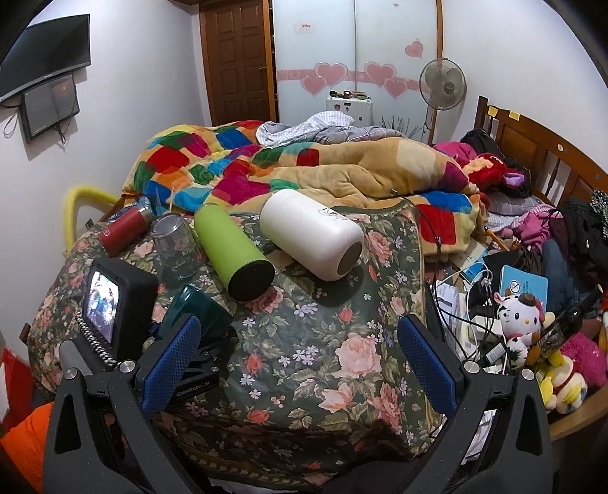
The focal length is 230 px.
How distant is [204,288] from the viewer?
31.7 centimetres

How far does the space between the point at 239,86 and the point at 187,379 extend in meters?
2.950

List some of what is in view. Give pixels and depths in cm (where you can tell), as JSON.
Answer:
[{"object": "patchwork blanket", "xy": [266, 171], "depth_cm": 73.9}, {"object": "teal cup", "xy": [201, 308], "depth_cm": 21.0}, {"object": "wooden headboard", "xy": [551, 152]}, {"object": "floral cloth", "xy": [323, 342], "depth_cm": 25.4}]

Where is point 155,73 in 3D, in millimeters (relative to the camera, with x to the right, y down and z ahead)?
(-1288, -1619, 1373)

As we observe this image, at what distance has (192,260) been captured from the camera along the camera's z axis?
32.8 cm

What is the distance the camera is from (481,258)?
58.4 cm

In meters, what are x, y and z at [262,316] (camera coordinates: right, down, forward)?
(-0.043, 0.081, 0.283)

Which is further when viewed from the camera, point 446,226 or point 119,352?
point 446,226

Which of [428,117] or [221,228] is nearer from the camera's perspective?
[221,228]

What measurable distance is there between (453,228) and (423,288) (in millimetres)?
278

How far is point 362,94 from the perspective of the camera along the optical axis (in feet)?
5.004

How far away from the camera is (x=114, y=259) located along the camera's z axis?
15.3 cm

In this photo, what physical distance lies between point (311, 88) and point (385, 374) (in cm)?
217.0

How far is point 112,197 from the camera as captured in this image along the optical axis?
118.6 centimetres

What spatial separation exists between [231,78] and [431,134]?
2.248 m

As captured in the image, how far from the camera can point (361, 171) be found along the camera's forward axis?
632 millimetres

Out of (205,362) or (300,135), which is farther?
(300,135)

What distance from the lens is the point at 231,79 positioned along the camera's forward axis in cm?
214.3
